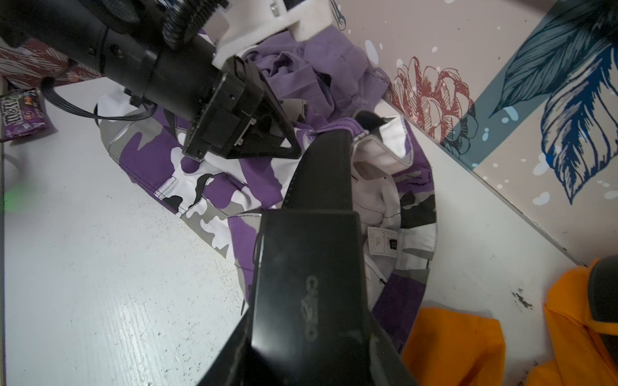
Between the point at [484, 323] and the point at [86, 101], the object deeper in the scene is the point at [86, 101].
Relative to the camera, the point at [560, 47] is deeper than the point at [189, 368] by 0.086 meters.
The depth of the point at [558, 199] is 0.388 meters.
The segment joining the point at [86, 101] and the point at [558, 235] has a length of 0.940 meters.
